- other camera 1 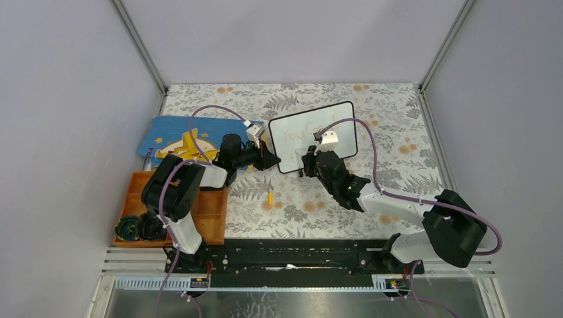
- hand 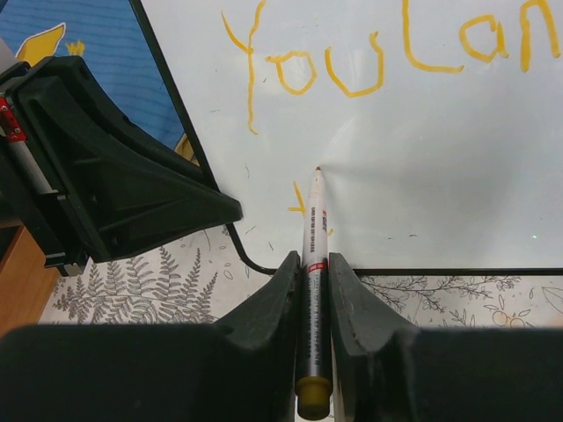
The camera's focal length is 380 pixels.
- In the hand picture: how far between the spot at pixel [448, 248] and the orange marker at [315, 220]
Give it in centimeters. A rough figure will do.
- 10 centimetres
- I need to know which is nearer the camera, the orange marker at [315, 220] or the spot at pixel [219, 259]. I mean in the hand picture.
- the orange marker at [315, 220]
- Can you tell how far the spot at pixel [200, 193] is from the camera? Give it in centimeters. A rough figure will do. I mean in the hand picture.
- 23 centimetres
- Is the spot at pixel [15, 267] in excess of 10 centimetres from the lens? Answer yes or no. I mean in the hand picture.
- yes
